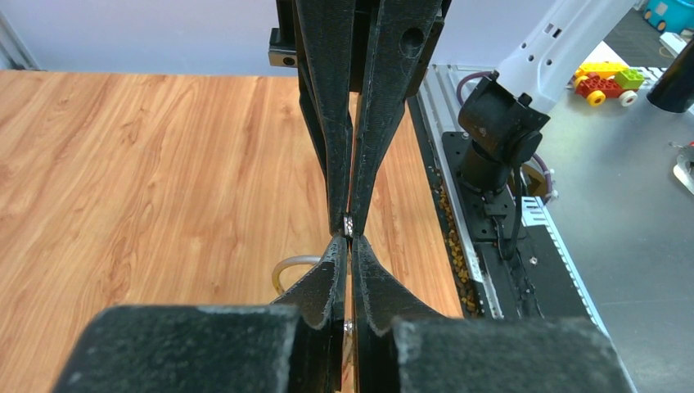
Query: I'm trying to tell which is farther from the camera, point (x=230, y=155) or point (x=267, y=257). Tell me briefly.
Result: I think point (x=230, y=155).
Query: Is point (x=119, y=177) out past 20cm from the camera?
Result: Yes
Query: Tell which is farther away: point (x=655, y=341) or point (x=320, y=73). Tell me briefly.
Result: Point (x=655, y=341) is further.
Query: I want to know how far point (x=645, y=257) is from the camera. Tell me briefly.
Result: The depth is 43.5cm.
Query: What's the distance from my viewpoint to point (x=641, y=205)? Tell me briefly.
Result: 49.1cm or so.
